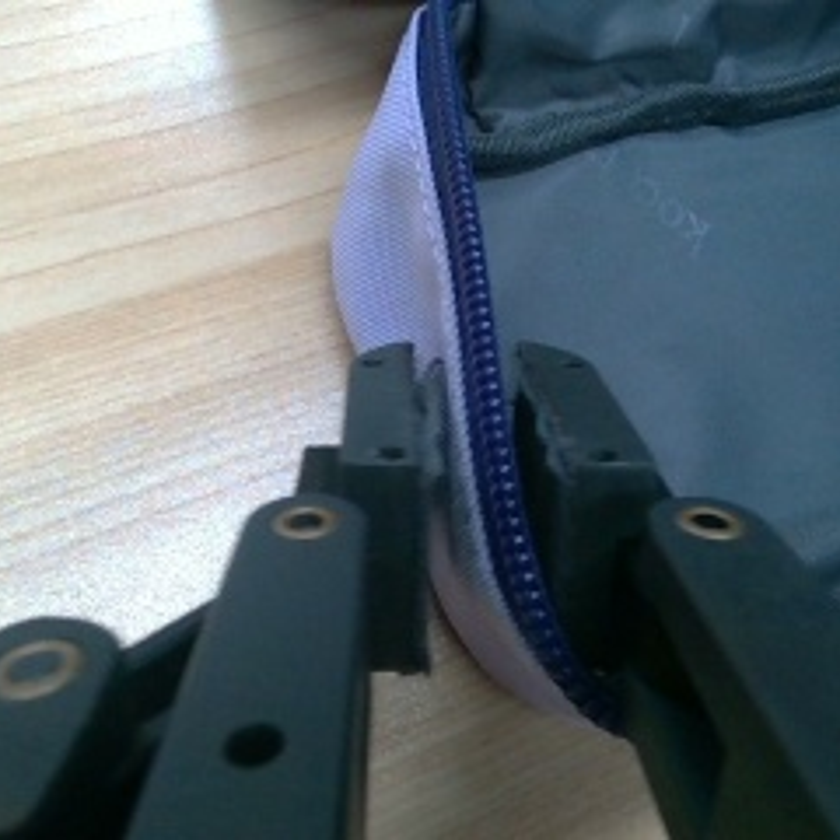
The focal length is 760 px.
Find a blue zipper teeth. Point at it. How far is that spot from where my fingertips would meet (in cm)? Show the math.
Where the fingertips would meet: at (450, 387), depth ≈ 10.8 cm
Blue zipper teeth: at (484, 411), depth ≈ 8.2 cm
Forward = object depth - fingertip depth = 8.2 - 10.8 = -2.6 cm
Right of the fingertips ≈ 0.3 cm
Down from the fingertips ≈ 0.4 cm
Distance = sqrt(forward^2 + right^2 + down^2) = sqrt((-2.6)^2 + 0.3^2 + 0.4^2) = 2.6 cm
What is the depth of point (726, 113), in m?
0.143
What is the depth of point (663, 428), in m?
0.113
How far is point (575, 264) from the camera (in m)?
0.125
